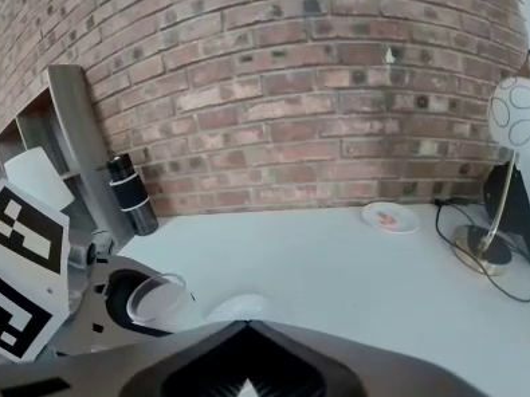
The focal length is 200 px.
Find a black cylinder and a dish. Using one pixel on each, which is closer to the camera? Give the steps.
Black cylinder: at (132, 195), depth ≈ 52.8 cm
Dish: at (239, 310), depth ≈ 31.9 cm
Comparison: 31.9 < 52.8
Closer: dish
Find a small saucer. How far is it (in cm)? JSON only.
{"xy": [388, 219], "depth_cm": 45.9}
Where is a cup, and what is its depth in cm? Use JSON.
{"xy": [141, 297], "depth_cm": 16.3}
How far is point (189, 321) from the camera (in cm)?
15.4
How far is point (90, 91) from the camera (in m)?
0.48
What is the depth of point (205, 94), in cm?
45.4
